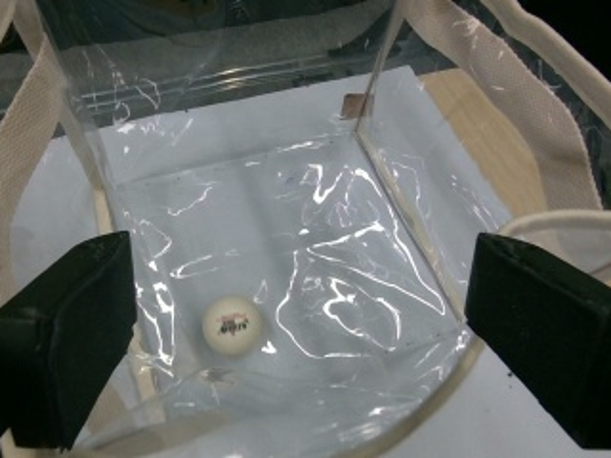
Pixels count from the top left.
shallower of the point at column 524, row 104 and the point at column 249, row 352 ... the point at column 524, row 104
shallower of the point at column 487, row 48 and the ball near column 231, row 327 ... the point at column 487, row 48
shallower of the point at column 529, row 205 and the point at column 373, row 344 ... the point at column 373, row 344
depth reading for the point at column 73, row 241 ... 309 millimetres
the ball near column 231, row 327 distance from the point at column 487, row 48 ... 230 millimetres
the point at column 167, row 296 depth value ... 302 millimetres
